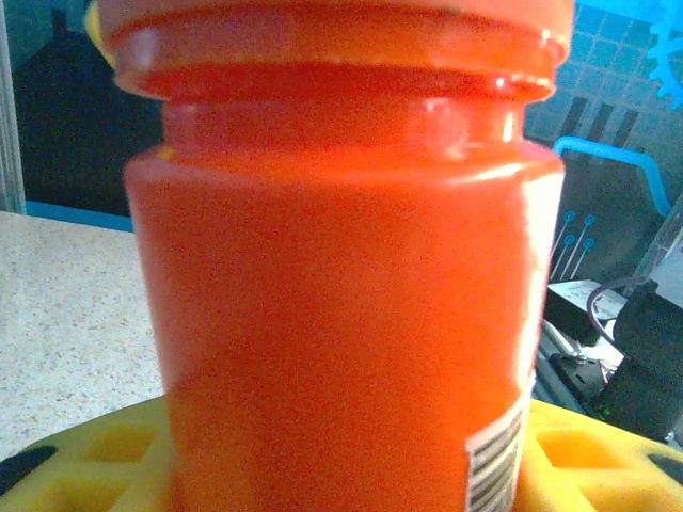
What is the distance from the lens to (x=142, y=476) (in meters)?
0.057

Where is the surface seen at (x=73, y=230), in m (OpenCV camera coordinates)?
(-0.351, -0.032, 0.539)

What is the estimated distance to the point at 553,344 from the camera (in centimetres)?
54.2

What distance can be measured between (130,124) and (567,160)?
25.09 inches

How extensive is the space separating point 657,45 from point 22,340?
82.0 cm

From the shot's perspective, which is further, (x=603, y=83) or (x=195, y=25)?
(x=603, y=83)

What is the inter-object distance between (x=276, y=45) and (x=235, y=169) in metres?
0.014

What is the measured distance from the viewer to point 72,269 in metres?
0.461

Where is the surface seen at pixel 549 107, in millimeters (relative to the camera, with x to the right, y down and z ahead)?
(297, -212, 590)

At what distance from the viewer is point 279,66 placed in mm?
44

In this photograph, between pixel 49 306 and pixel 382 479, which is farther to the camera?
pixel 49 306

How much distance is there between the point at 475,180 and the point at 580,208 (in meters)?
0.720

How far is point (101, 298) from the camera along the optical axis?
42.9 cm

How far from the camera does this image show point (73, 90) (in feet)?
1.790

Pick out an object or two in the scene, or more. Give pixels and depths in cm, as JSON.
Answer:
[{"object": "white barcode label", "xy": [499, 459], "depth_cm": 5.7}]

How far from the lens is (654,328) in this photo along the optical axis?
1.178 ft

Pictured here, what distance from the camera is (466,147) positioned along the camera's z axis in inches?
1.92

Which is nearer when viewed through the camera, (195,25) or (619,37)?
(195,25)
